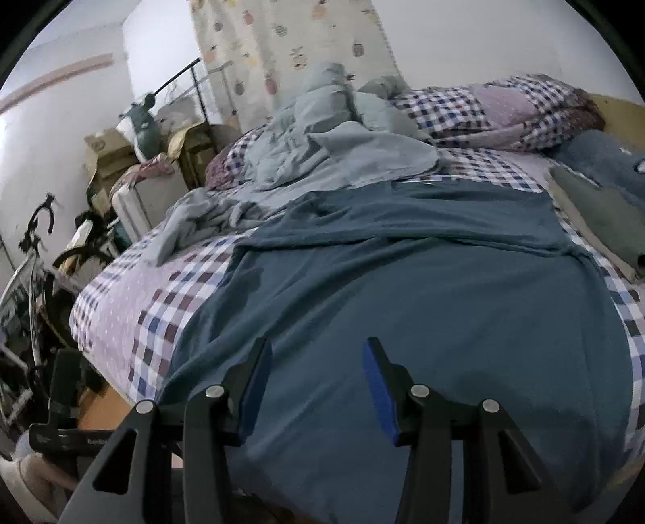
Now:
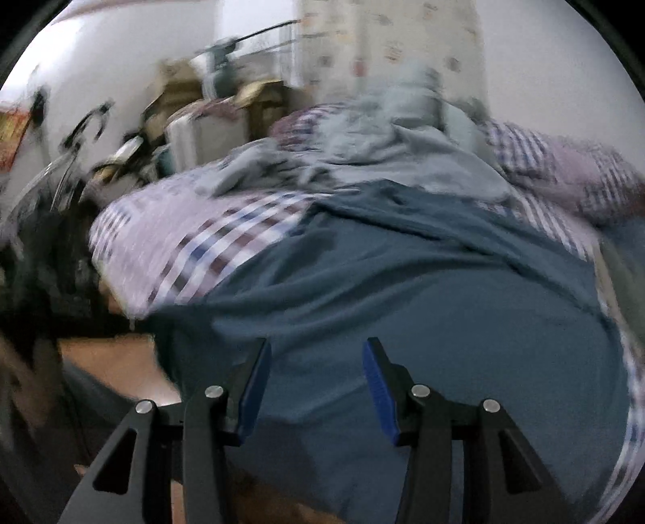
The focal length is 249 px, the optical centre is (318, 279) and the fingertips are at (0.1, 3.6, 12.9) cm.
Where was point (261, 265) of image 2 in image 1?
[199, 324]
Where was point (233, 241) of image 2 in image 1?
[178, 305]
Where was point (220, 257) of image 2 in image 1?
[171, 323]
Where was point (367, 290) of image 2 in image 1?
[295, 317]
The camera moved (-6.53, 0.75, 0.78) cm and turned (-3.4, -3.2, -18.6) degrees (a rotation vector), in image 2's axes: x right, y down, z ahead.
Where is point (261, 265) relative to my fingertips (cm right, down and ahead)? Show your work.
Match in image 1: (199, 324)
Lens distortion: too large to triangulate
Depth ≈ 25.7 cm
Right of the camera = (x - centre x) · depth / focal length = (261 - 318) · 25.7 / 249 = -5.9 cm
Down from the camera = (y - centre y) · depth / focal length = (265 - 279) · 25.7 / 249 = -1.4 cm
Offset = (right, down, depth) - fingertips = (-5.9, -1.4, 25.7) - (0.1, 3.6, 12.9) = (-6.0, -5.0, 12.8) cm
If I closed now, would that point be between the fingertips? no
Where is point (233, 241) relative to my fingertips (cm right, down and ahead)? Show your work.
Match in image 1: (178, 305)
Lens distortion: too large to triangulate
Depth ≈ 30.6 cm
Right of the camera ≈ -10.9 cm
Down from the camera ≈ -4.9 cm
Offset = (right, down, depth) - fingertips = (-10.9, -4.9, 30.6) - (0.1, 3.6, 12.9) = (-11.0, -8.5, 17.7) cm
If I closed now, would that point be between the fingertips? no
